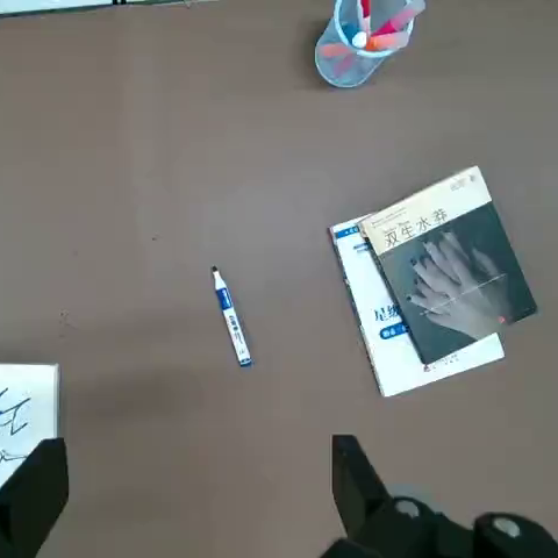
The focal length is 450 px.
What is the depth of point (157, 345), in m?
0.594
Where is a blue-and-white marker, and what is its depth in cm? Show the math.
Pixel: (222, 291)
Edge pixels: (215, 267), (246, 366)
Apparent size = √((246 − 215)² + (366 − 267)²) = 104 px
Actual size ≈ 13.5 cm
Depth = focal length × actual size ÷ apparent size = 450 × 13.5 ÷ 104 = 58.4 cm
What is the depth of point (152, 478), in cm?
60.0
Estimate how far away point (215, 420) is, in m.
0.600
